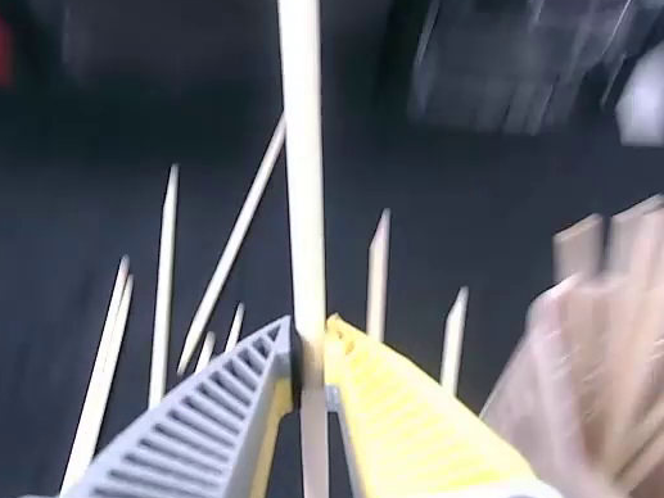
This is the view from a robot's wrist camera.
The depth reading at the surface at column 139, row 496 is 8 centimeters.
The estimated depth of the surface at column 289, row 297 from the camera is 36 centimeters.
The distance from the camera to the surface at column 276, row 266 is 37 centimeters.
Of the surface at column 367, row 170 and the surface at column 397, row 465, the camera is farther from the surface at column 367, row 170.
